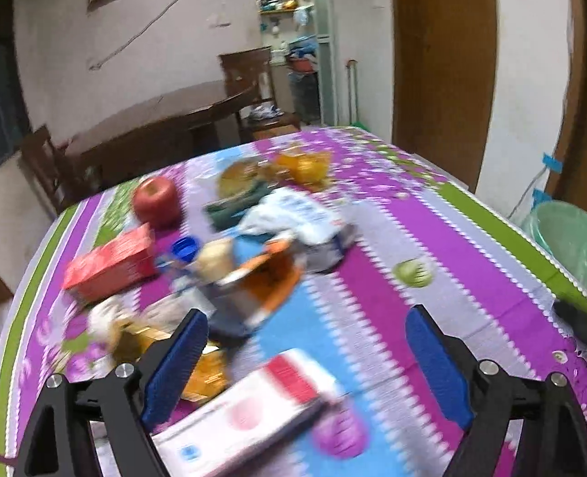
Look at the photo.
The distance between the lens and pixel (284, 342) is 21.6 cm.
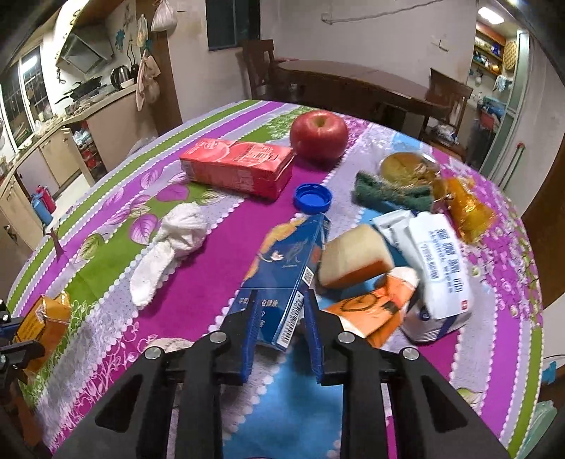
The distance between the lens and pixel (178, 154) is 31.8 cm.
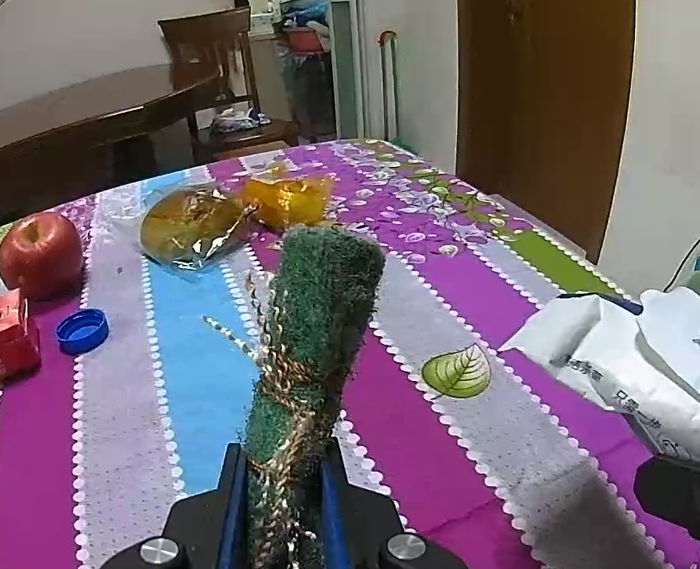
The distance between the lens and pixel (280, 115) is 330.1 cm.
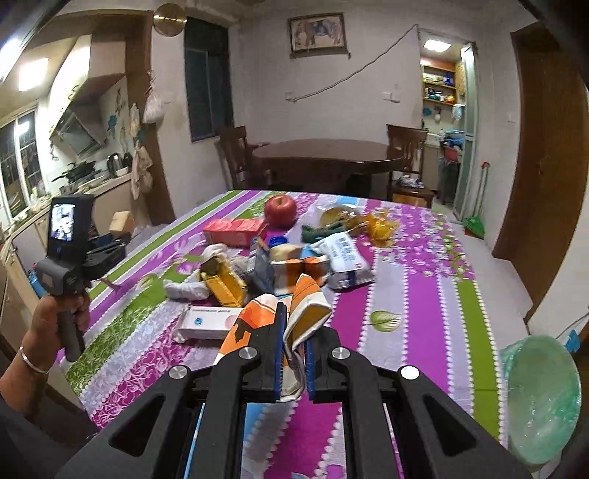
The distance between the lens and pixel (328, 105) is 196.6 cm.
